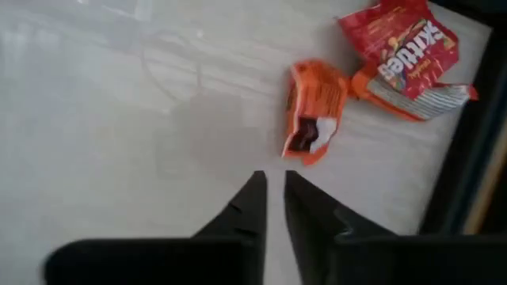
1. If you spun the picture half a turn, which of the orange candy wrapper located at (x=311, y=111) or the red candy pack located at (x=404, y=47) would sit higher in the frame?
the orange candy wrapper
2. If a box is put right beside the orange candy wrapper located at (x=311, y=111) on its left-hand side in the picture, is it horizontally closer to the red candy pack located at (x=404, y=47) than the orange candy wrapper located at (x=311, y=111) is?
no
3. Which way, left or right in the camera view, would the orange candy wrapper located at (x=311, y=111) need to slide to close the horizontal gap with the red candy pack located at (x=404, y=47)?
right
